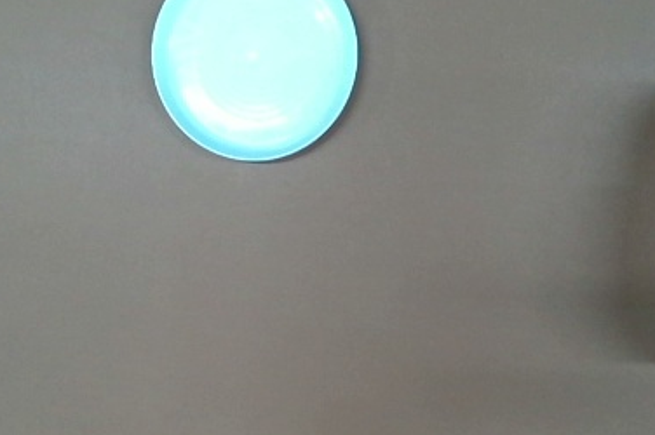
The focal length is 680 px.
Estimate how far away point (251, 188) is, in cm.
63.3
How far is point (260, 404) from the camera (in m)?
0.662
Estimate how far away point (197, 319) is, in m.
0.654
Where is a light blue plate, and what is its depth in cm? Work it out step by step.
Position in the image: (255, 37)
Endpoints: (154, 42), (356, 65)
Apparent size = √((356 - 154)² + (65 - 42)²) = 203 px
True size ≈ 18.3 cm
Distance = focal length × true size / apparent size = 680 × 18.3 / 203 = 61.3 cm
